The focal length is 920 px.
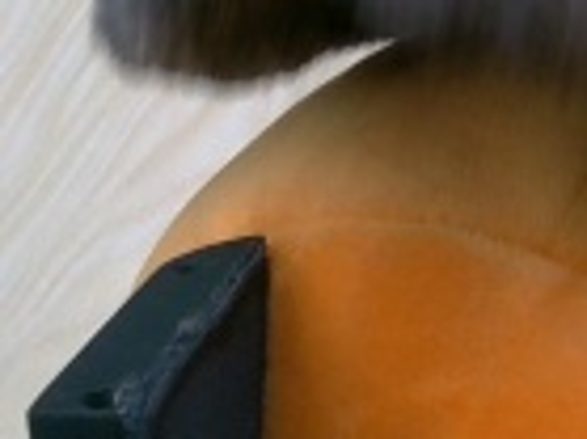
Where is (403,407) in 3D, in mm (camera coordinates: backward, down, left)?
(-88, 18, -11)

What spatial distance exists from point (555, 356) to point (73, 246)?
0.670ft

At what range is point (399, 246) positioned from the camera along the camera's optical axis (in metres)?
0.090

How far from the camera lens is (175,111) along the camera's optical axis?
0.300 meters

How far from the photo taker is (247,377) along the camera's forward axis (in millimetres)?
90

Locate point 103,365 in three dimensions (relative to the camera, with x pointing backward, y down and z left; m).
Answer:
(-0.075, 0.011, 0.014)

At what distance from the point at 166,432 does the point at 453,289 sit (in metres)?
0.030

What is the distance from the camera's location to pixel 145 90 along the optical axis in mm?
310

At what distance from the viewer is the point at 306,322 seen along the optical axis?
0.308ft

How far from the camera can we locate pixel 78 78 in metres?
0.323

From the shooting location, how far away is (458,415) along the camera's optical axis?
0.085 meters

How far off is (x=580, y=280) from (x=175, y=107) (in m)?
0.231

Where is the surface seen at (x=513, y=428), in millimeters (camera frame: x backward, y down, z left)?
(-83, 20, -20)

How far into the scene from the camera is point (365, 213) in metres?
0.092

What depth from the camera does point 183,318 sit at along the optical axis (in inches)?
3.21

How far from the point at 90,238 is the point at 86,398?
20.3cm

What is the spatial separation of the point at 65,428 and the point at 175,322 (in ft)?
0.048
